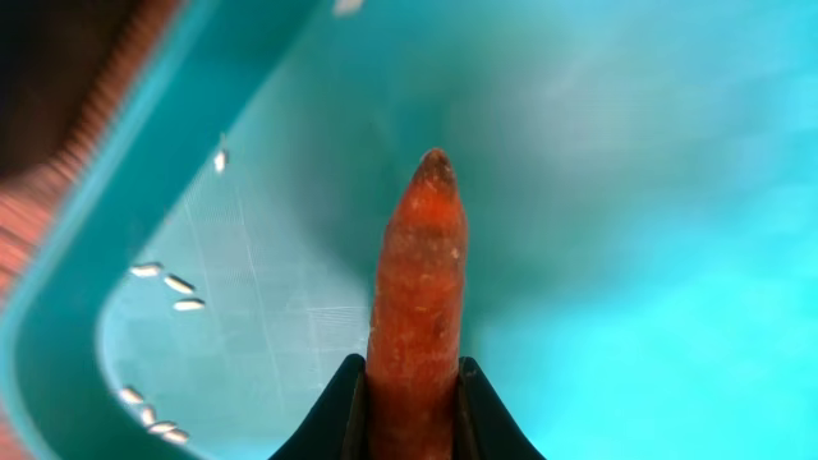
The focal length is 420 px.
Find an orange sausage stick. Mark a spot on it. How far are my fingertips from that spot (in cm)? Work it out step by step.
Where the fingertips would meet: pixel (406, 378), depth ≈ 9.5 cm
Orange sausage stick: pixel (413, 352), depth ≈ 8.0 cm
Ahead = object depth − fingertip depth = 8.0 − 9.5 = -1.5 cm
Right of the fingertips ≈ 0.2 cm
Down from the fingertips ≈ -1.0 cm
Distance = √(ahead² + right² + down²) = √((-1.5)² + 0.2² + (-1.0)²) = 1.8 cm
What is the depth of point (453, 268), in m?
0.08
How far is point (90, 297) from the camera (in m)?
0.10
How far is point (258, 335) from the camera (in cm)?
11.3
